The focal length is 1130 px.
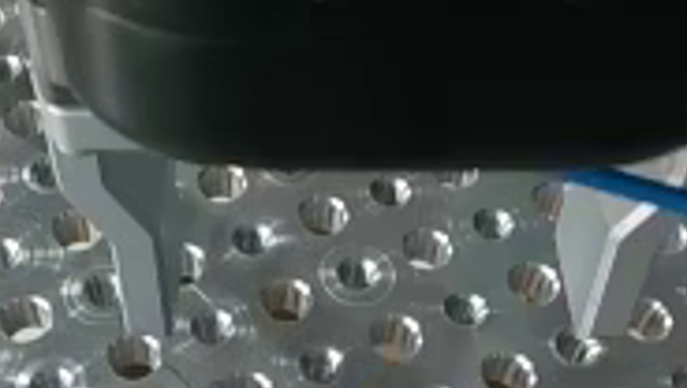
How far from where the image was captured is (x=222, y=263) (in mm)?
201

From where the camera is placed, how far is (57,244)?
200mm

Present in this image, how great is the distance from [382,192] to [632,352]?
0.177 feet

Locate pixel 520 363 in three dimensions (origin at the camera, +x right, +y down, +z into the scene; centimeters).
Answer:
(3.0, 2.9, 19.5)

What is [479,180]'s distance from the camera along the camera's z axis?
0.714 ft

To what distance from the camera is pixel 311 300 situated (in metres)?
0.198

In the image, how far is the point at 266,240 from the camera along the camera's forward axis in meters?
0.205

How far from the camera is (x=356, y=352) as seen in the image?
0.632ft

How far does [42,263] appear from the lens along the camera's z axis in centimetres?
19.7

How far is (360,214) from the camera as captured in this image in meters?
0.211

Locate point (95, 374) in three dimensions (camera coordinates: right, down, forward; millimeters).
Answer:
(-41, 30, 185)

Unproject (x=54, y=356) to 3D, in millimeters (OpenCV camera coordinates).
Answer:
(-48, 27, 186)

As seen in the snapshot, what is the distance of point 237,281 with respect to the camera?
19.9cm
